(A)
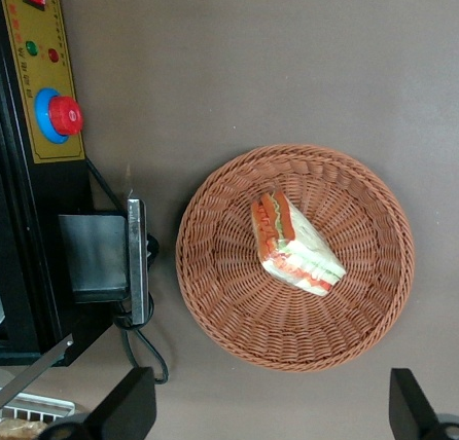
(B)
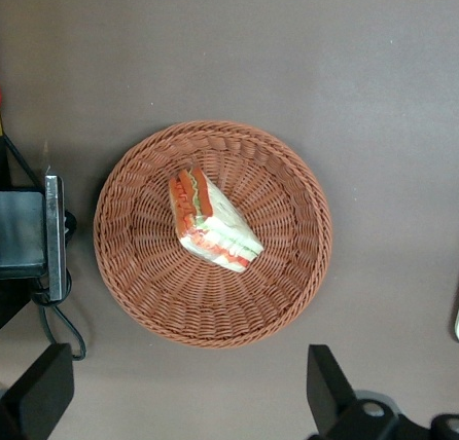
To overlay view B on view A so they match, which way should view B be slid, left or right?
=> Right
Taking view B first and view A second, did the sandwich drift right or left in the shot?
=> Right
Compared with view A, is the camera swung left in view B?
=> No
